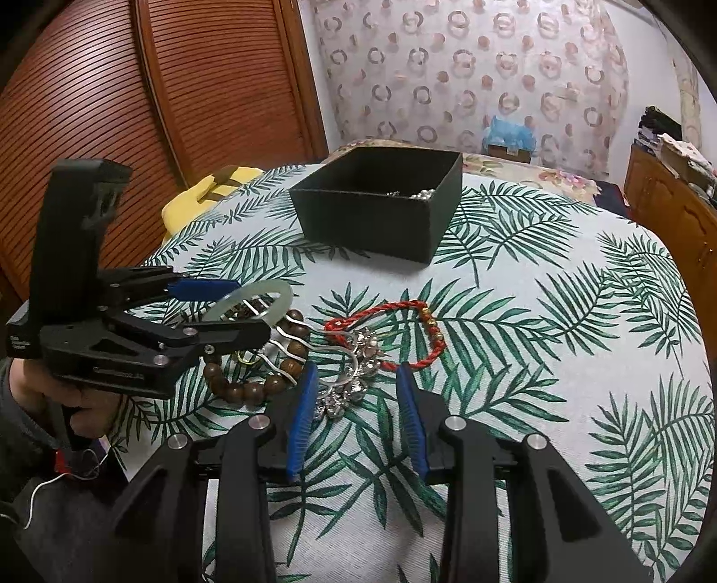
distance between the surface at x=202, y=315 and the surface at x=455, y=467: 228mm
farther-by the surface at x=367, y=184 vs the surface at x=133, y=284: 170mm
depth reading for the surface at x=357, y=262: 231mm
the surface at x=183, y=151 to the surface at x=357, y=262 dist: 895mm
closer to viewer the surface at x=455, y=467 vs the surface at x=183, y=151: the surface at x=455, y=467
the surface at x=258, y=149 z distance from camera: 999mm
